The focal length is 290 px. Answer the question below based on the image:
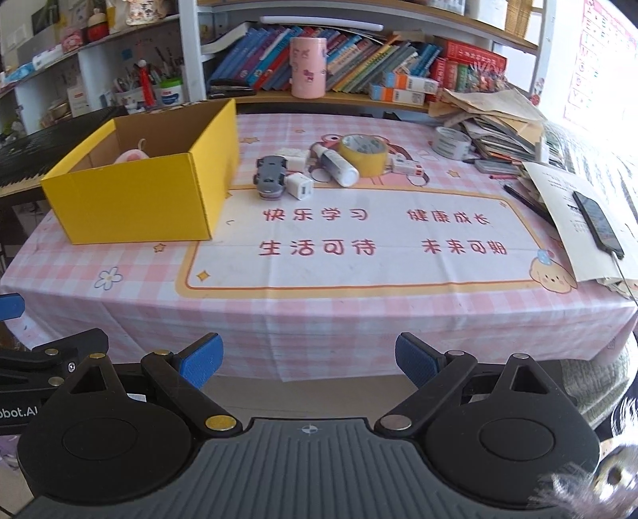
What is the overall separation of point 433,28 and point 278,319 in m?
0.973

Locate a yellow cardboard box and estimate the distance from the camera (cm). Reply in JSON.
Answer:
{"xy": [147, 199], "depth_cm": 30.3}

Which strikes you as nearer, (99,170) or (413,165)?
(99,170)

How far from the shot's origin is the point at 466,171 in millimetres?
504

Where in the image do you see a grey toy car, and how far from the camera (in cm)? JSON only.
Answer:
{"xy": [270, 181], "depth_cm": 38.4}

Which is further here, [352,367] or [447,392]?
[352,367]

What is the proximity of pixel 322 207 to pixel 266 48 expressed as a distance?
1.832 ft

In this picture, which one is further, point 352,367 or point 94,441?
point 352,367

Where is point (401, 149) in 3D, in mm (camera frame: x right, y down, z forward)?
(189, -232, 550)

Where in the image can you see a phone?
(596,220)

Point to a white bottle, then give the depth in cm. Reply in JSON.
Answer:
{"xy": [337, 165], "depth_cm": 42.5}

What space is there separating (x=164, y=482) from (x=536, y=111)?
873 mm

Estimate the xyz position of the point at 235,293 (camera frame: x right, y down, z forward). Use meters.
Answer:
(-0.073, 0.029, 0.296)

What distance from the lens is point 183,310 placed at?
284 mm

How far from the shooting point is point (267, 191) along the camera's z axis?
38.6cm

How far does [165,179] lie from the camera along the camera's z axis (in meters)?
0.283

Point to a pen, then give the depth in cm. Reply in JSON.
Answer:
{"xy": [526, 201], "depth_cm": 43.5}

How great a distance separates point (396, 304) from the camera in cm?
29.0

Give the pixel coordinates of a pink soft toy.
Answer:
(132, 155)

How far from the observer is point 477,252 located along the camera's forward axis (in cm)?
34.5

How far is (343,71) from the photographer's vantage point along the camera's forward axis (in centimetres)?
67.8

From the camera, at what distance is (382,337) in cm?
30.3

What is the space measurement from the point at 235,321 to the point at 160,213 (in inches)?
6.19
